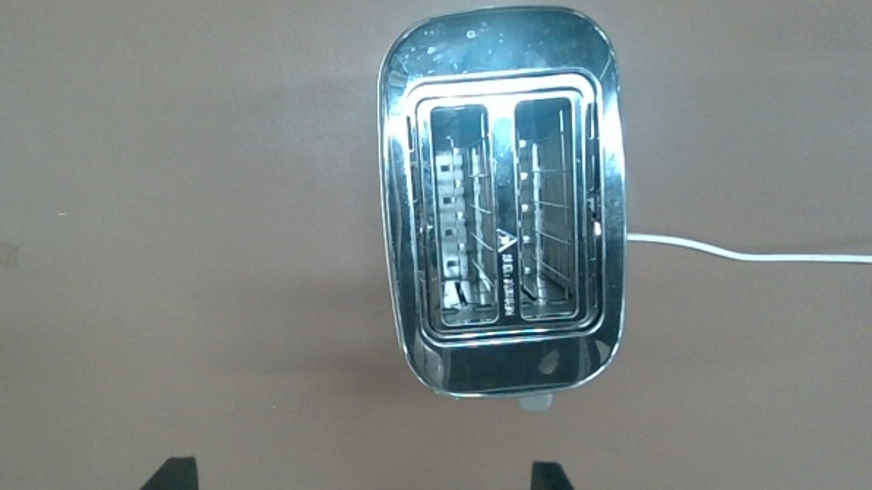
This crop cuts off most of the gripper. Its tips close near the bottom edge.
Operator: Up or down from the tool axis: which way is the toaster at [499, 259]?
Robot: Up.
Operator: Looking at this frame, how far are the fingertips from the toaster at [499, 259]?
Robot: 223 mm.
